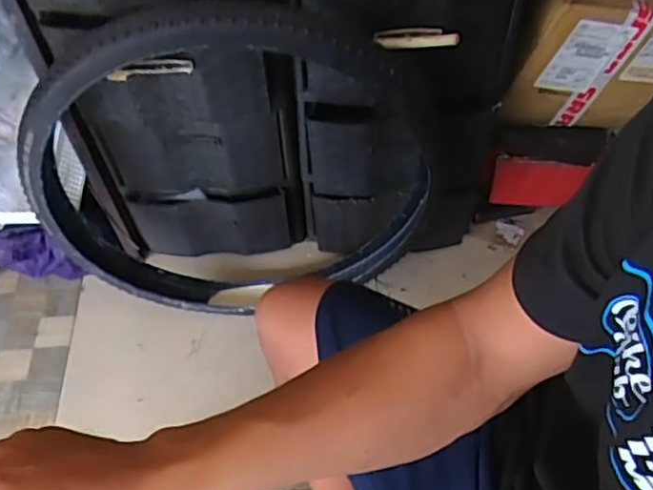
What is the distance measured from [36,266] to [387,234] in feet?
2.25

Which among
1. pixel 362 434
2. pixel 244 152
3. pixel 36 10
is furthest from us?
pixel 244 152

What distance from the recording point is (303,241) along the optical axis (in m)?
1.36

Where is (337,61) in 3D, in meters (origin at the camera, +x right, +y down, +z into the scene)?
(0.015, -0.241, 0.837)

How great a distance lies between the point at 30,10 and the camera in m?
0.87

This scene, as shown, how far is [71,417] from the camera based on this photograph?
1.16 m

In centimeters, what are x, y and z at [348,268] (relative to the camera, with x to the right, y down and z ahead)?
(4.2, 4.5, 124.1)

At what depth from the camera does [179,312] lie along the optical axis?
1.27 m

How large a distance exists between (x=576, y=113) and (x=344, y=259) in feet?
1.66

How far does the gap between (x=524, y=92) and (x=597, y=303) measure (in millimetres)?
833

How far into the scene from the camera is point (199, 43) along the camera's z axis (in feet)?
2.61

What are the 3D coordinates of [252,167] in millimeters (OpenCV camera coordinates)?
(-135, -141, 1167)

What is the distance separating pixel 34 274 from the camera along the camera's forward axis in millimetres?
1272

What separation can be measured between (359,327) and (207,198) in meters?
0.57

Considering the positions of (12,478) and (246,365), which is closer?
(12,478)

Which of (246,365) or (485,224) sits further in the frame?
(485,224)

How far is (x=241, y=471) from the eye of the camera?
354 millimetres

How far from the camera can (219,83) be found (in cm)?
93.2

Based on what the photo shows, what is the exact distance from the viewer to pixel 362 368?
0.41 m

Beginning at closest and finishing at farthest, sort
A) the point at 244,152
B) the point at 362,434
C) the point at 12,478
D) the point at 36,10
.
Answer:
the point at 12,478, the point at 362,434, the point at 36,10, the point at 244,152

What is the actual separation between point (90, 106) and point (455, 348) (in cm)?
83.3

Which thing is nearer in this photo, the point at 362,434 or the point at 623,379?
the point at 623,379

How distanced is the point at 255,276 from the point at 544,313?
104.4cm
